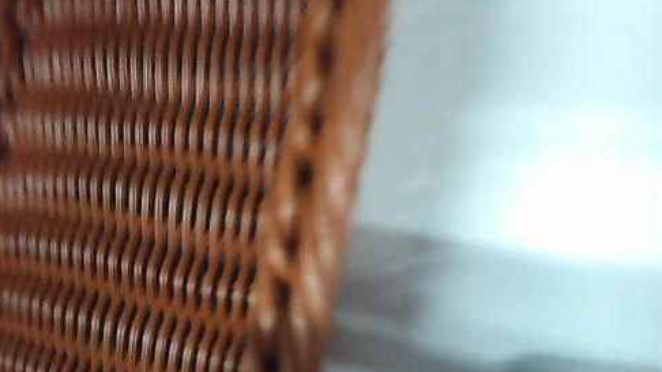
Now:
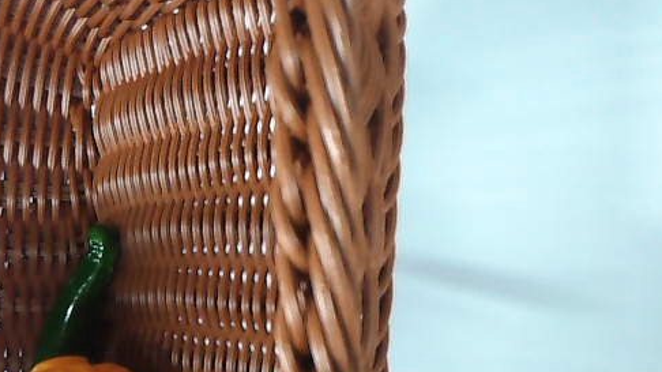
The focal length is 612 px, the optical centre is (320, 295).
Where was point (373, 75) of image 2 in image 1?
moved
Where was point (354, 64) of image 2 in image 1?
moved
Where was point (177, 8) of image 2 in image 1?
out of view
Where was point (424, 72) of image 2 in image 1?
out of view
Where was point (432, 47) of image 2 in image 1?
out of view
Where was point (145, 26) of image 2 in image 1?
out of view
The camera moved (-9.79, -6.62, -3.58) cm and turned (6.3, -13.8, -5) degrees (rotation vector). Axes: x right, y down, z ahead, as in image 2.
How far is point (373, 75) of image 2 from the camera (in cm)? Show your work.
In image 1: it moved, so can't triangulate
Estimated depth: about 10.9 cm
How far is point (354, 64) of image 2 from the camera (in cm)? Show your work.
In image 1: it moved, so can't triangulate
Estimated depth: about 10.1 cm
